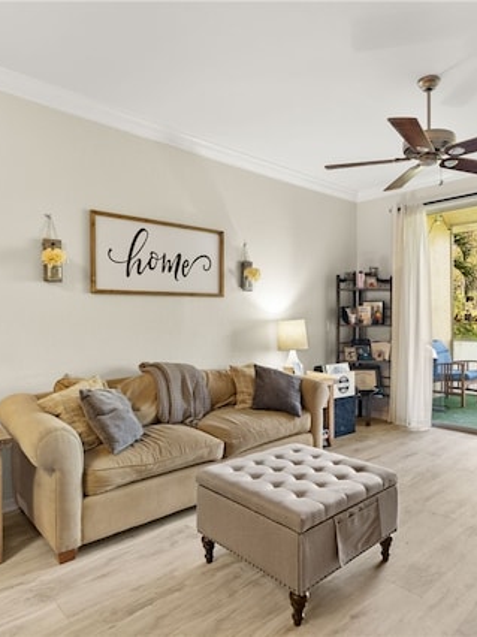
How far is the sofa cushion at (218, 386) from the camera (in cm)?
386.1
